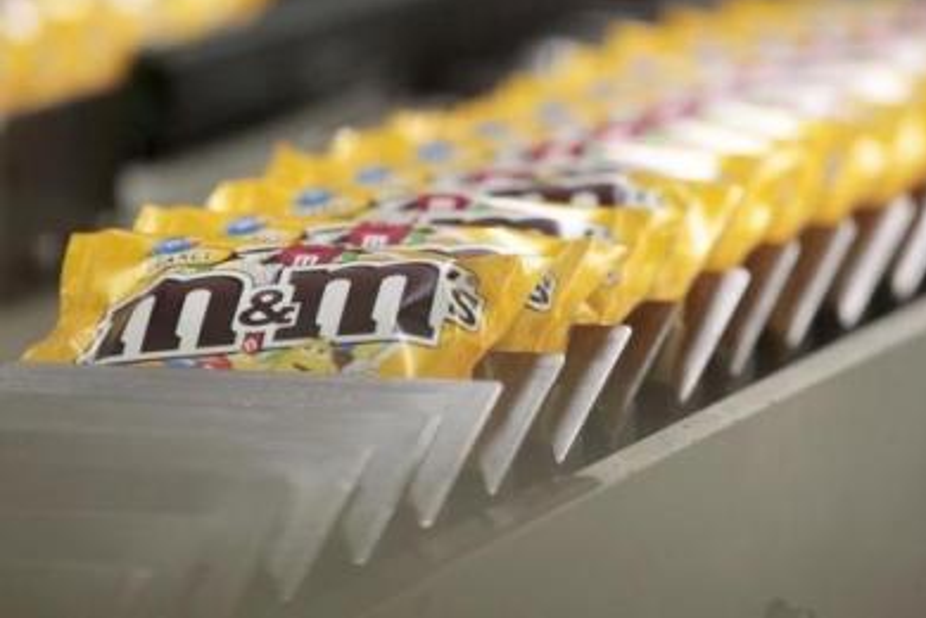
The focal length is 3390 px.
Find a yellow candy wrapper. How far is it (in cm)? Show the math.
Position in the image: (281, 307)
Endpoints: (62, 303), (518, 312)
Size in the image = √((518 - 62)² + (312 - 303)²) = 456 px
True size ≈ 12.0 cm
Distance = focal length × true size / size in the image = 3390 × 12.0 / 456 = 89.2 cm
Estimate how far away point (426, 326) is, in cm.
88.3
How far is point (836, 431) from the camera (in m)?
0.993
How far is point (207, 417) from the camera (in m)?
0.854
